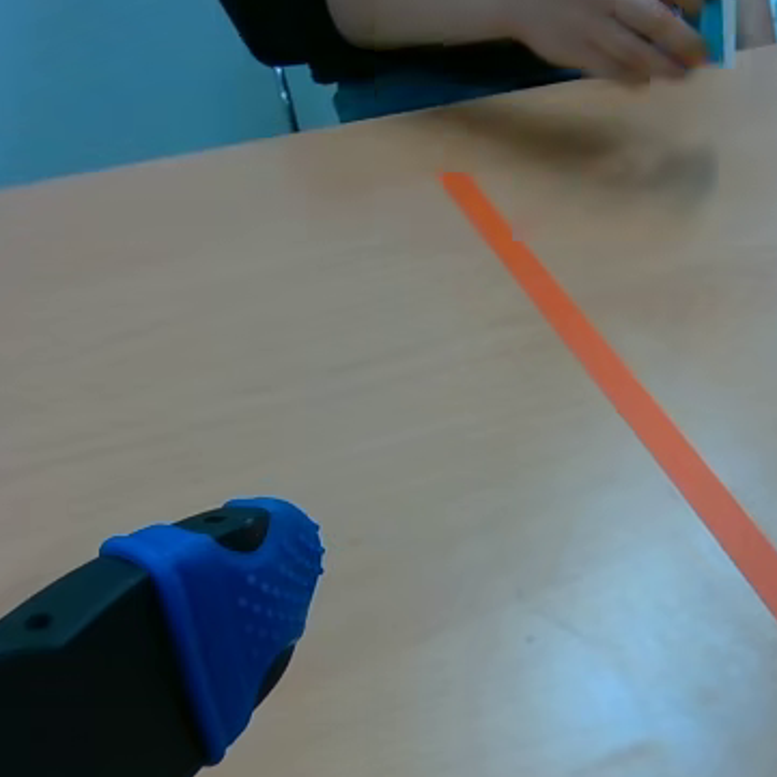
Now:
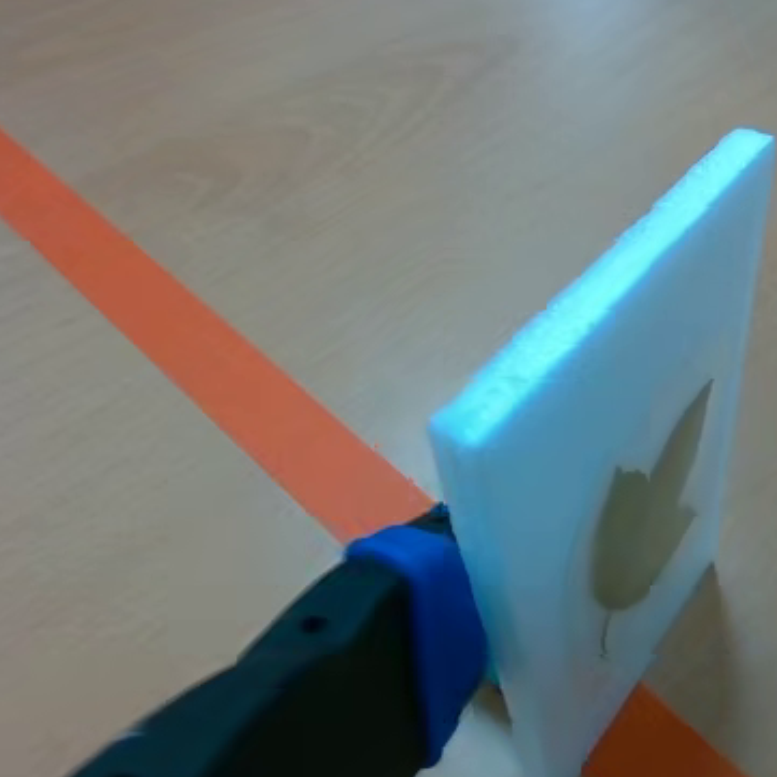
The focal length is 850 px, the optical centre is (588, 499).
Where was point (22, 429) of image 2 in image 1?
[547, 413]
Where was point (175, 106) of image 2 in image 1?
[627, 265]
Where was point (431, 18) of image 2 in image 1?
[774, 241]
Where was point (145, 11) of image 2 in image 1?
[614, 204]
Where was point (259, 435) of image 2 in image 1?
[655, 445]
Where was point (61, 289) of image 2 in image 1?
[566, 351]
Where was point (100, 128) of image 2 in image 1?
[588, 269]
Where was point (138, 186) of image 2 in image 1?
[606, 306]
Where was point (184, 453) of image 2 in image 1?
[620, 443]
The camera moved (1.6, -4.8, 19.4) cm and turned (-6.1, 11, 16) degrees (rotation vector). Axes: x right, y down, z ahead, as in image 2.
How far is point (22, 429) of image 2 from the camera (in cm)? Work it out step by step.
Same point in image 1: (547, 413)
Lens distortion: small
With the camera's turn undone = (547, 413) rotated by (6.1, -11, -16) degrees = (343, 356)
Disparity in x = 343 − 22 = 321 px
Pixels from centre = 343 − 588 = -245 px
Depth = (focal length × move right − pixels from centre × move ahead) / disparity = (850 × 1.6 − (-245) × 19.4) / 321 = (1360 − (-4753)) / 321 = 6113 / 321 = 19.0 cm
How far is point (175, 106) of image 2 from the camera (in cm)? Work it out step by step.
Same point in image 1: (627, 265)
Lens distortion: small
With the camera's turn undone = (627, 265) rotated by (6.1, -11, -16) degrees = (380, 182)
Disparity in x = 380 − 175 = 205 px
Pixels from centre = 380 − 588 = -208 px
Depth = (focal length × move right − pixels from centre × move ahead) / disparity = (850 × 1.6 − (-208) × 19.4) / 205 = (1360 − (-4035.2)) / 205 = 5395.2 / 205 = 26.3 cm
